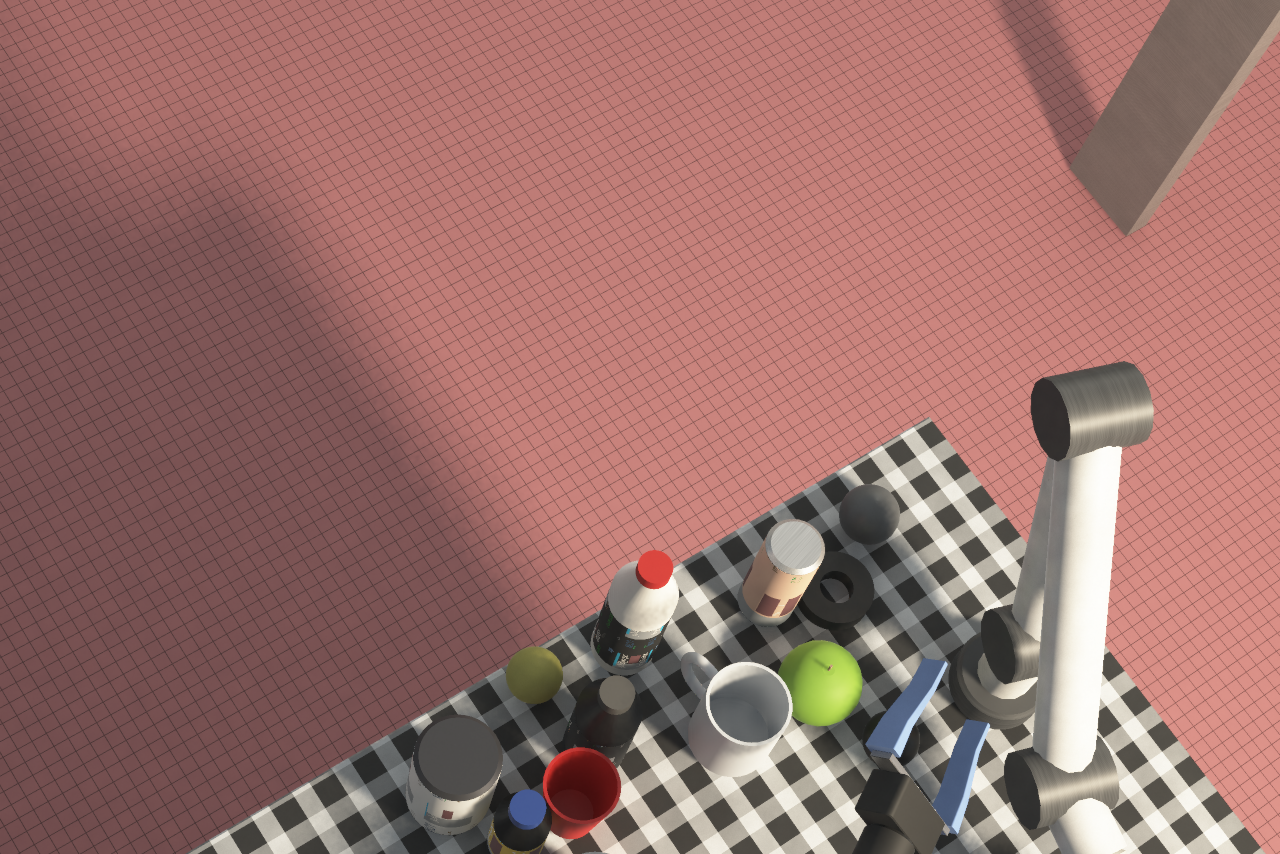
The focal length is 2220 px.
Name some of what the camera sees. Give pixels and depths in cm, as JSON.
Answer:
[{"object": "bottle", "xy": [605, 718], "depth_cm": 184.8}]

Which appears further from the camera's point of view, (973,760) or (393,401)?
(393,401)

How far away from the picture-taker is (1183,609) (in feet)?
10.25

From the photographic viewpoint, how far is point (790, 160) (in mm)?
3356

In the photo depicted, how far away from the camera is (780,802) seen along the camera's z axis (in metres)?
1.97

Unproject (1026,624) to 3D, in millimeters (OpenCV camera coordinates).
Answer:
(330, 169, 1895)

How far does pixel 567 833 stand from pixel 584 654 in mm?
176

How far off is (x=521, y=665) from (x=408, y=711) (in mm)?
981

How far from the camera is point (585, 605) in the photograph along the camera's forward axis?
9.796ft

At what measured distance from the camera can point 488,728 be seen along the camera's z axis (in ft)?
6.04

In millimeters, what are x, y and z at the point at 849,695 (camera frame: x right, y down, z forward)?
(185, 237, 1955)

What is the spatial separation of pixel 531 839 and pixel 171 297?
1.48m

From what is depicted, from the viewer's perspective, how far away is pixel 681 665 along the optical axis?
6.437 ft

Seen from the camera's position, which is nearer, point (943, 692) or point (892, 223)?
point (943, 692)

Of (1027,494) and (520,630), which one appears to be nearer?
(520,630)

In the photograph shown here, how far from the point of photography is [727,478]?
3103mm

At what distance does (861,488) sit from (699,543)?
100.4 centimetres

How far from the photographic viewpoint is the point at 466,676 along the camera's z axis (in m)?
2.92
